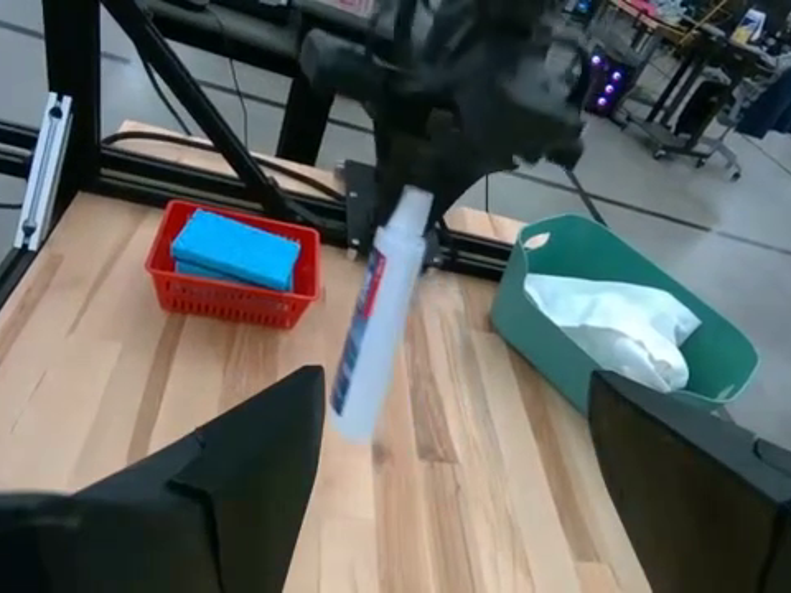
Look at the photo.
At what distance from the camera does the red basket near <193, 295> appear? I need it in centimetres. Tell me briefly.
Answer: 48.9 cm, roughly.
How long is the bottle near <397, 254> from one end to the other? I need it in centimetres. Tell me briefly.
Answer: 18.0 cm or so.
Would you mind estimating how wide the bottle near <397, 254> is? I need it in centimetres. Tell me briefly.
Answer: Probably around 3.3 cm.
What's the distance from my viewpoint to the bottle near <397, 254>? I need it in centimetres. Tell me briefly.
Answer: About 34.4 cm from the camera.
